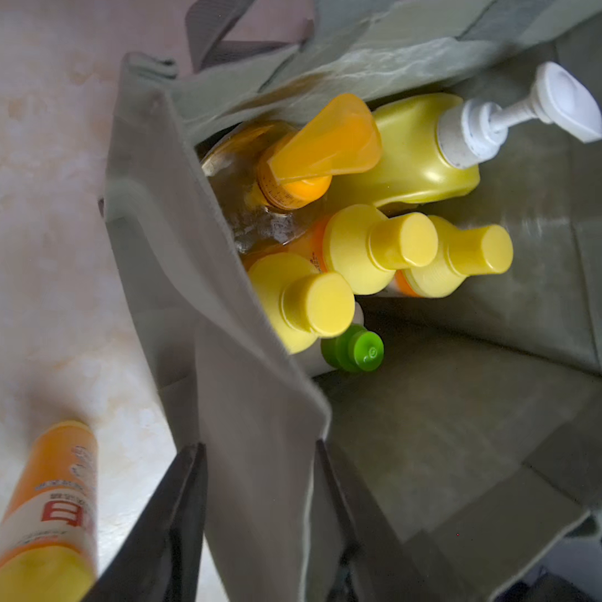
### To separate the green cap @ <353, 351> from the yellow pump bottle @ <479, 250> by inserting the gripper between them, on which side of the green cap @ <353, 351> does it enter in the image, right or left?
right

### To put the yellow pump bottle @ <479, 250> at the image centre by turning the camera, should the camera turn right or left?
right

